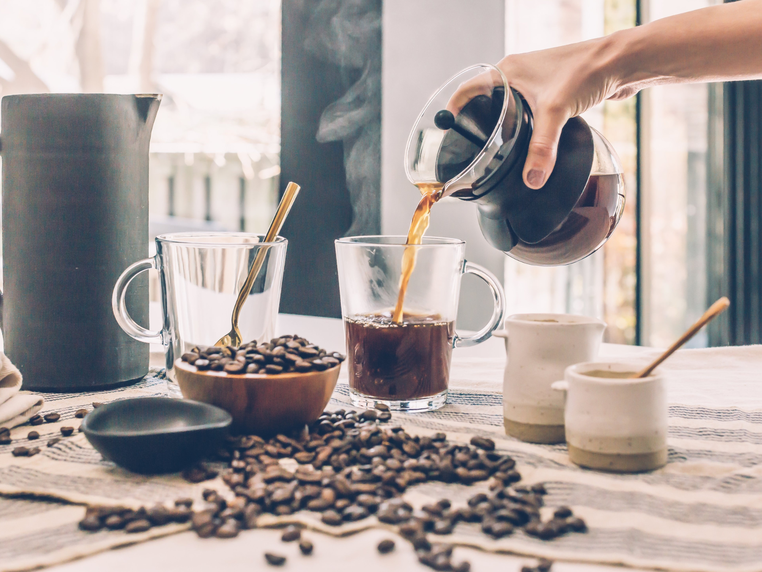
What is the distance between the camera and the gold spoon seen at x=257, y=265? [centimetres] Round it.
72 cm.
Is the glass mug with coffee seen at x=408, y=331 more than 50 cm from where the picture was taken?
Yes.
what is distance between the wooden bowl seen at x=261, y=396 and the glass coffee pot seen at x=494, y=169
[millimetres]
196 mm.
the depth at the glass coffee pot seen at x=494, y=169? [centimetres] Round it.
67 cm.
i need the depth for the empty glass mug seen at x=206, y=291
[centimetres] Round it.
71 cm.
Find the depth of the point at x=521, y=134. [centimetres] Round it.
69 cm.
